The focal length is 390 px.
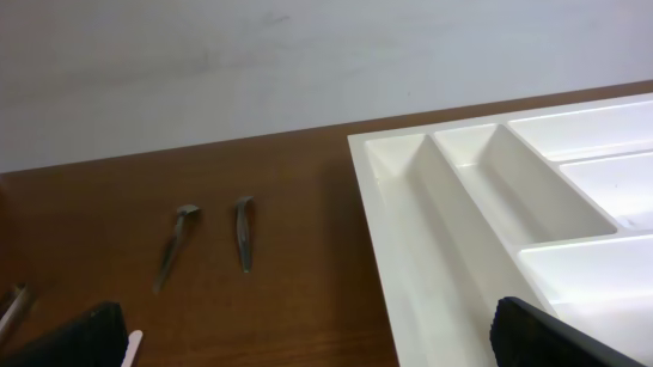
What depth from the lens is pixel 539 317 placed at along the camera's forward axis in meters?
0.080

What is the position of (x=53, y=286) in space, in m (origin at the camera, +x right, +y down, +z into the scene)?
(-0.273, 0.103, 0.375)

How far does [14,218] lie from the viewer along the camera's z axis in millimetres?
503

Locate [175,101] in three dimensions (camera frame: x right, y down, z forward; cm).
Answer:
(-23.7, -12.9, 59.8)

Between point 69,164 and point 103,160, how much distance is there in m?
0.065

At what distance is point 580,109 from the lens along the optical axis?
0.461 meters

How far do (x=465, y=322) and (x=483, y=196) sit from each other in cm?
16.3

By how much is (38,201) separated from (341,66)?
0.480 meters

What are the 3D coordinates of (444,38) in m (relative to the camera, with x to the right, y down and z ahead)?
(0.173, -0.214, 0.576)

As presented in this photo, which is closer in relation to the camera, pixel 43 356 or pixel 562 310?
pixel 43 356

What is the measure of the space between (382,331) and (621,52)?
0.600m

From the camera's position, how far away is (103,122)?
60.8cm

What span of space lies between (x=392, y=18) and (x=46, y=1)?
0.488m

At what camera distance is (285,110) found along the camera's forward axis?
616mm

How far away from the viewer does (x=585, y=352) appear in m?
0.067

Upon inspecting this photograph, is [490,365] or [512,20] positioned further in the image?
[512,20]

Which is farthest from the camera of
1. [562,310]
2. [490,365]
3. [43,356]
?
[562,310]

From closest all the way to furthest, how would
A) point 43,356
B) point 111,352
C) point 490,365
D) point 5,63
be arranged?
point 43,356, point 111,352, point 490,365, point 5,63

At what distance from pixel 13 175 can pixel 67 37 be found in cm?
26.0

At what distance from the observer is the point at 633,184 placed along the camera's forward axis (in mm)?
387

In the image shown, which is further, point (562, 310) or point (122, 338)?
point (562, 310)

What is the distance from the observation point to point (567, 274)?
0.961 ft

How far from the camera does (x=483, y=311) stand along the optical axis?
0.982 ft
